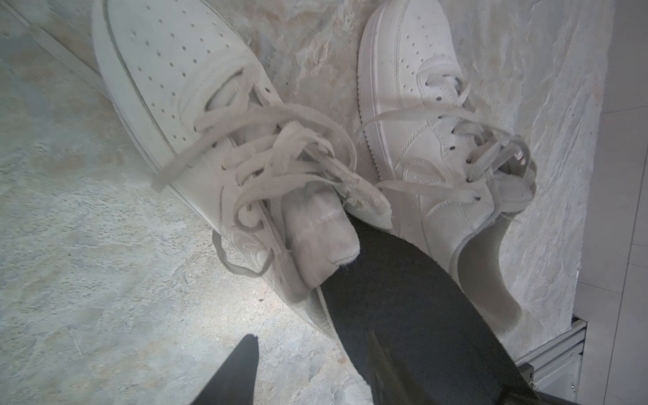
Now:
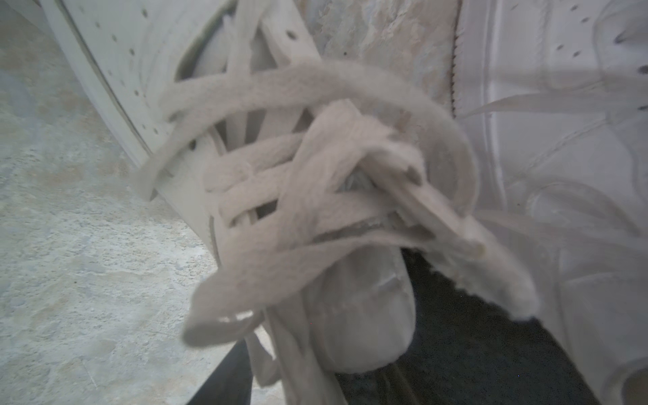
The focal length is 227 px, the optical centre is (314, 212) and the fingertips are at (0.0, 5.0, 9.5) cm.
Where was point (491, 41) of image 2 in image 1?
[374, 80]
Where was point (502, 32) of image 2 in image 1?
[380, 75]
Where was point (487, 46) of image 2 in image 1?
[372, 83]
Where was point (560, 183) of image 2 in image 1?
[414, 160]
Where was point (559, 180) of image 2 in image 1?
[413, 158]
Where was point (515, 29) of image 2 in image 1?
[385, 74]
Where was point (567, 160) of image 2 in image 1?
[415, 147]
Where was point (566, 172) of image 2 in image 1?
[416, 154]
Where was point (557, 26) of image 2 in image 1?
[401, 75]
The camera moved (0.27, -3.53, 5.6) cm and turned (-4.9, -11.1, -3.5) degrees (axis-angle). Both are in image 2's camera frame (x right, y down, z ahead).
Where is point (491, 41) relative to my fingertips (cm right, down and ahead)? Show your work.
Match in image 1: (374, 80)
Lens distortion: small
Corrected for the turn = (374, 80) rotated by (4.9, 11.1, 3.5) degrees = (440, 46)
Shift in x = 440 - 491 = -51 px
Pixels from centre = 440 - 314 = 126 px
Depth = (focal length * move right - pixels from centre * move ahead) / shift = (227 * 0.27 - 126 * 5.6) / (-51) = (61.29 - 705.6) / (-51) = -644.31 / (-51) = 12.6 cm
Right of the camera: about 9.9 cm
Down from the camera: about -8.9 cm
From the fingertips = (right, down, depth) - fingertips = (9.9, -8.9, 12.6) - (0.0, 5.0, 9.5) = (9.9, -13.9, 3.1) cm
Is that point where the fingertips would close? no
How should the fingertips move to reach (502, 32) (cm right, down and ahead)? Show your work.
Match in image 1: (380, 75)
Lens distortion: small
Corrected for the turn = (380, 75) rotated by (4.9, 11.1, 3.5) degrees = (448, 40)
Shift in x = 448 - 502 = -54 px
Pixels from centre = 448 - 314 = 134 px
Depth = (focal length * move right - pixels from centre * move ahead) / shift = (227 * 0.27 - 134 * 5.6) / (-54) = (61.29 - 750.4) / (-54) = -689.11 / (-54) = 12.8 cm
Right of the camera: about 10.6 cm
Down from the camera: about -9.6 cm
From the fingertips = (right, down, depth) - fingertips = (10.6, -9.6, 12.8) - (0.0, 5.0, 9.5) = (10.6, -14.6, 3.3) cm
Is that point where the fingertips would close? no
